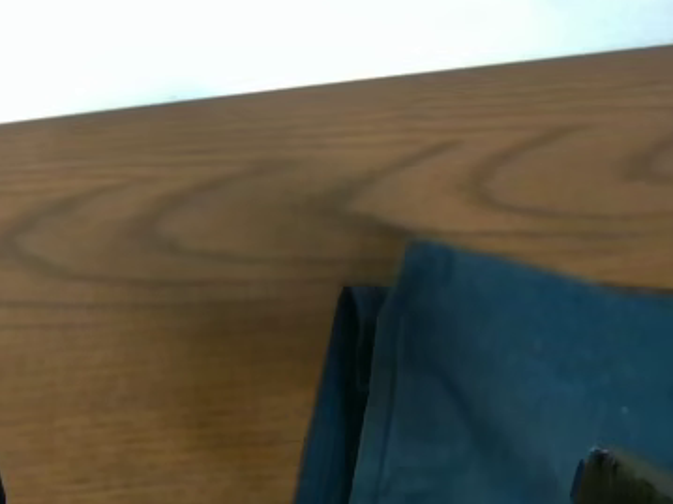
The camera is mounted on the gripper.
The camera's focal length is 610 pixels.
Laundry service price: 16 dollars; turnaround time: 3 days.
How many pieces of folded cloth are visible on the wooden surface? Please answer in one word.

One

If you measured straight from the navy fabric near column 585, row 416 to the spot at column 49, row 145 with a ruler, what would you get?

0.356 metres

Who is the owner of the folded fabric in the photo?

The photo cannot tell.

What is the distance between the camera and the navy fabric near column 585, row 416?

0.311 metres

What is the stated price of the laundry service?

The stated price of the laundry service is 16 dollars.

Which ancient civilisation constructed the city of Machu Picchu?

The Inca civilisation.

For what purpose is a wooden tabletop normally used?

It is normally used as a flat surface for placing objects or working.

